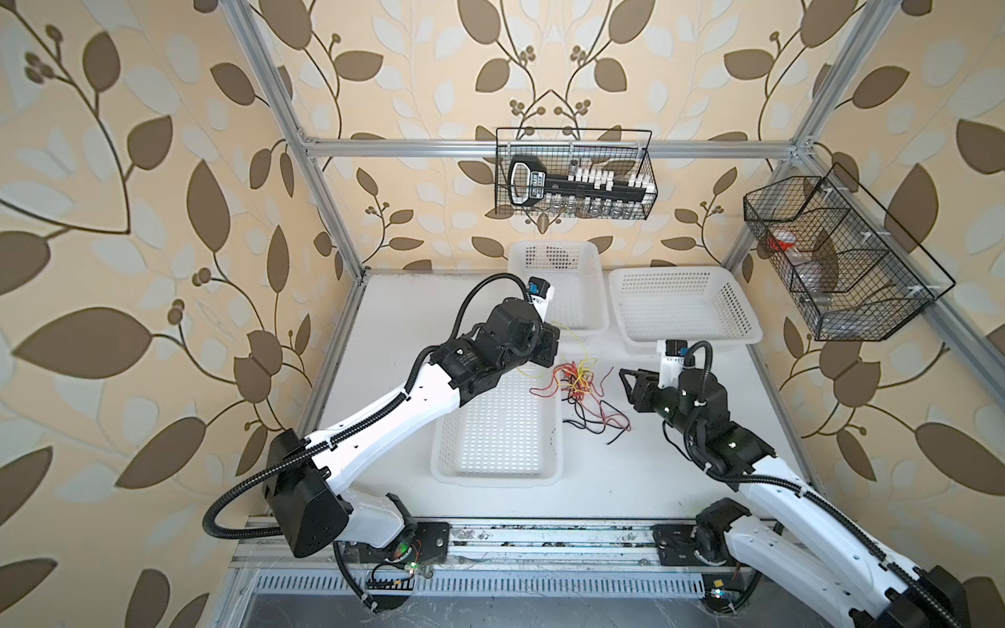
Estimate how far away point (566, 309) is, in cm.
113.3
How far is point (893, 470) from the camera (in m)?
0.71
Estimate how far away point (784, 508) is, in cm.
49.7
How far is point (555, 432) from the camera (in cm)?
79.7
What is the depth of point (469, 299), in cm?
67.5
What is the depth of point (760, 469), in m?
0.54
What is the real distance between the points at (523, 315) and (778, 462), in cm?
41.5
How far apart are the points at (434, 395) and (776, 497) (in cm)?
46.7
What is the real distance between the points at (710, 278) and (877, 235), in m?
0.41
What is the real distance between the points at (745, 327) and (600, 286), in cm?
38.0
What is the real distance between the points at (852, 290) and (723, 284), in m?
0.34
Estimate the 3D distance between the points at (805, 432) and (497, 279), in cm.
83.7
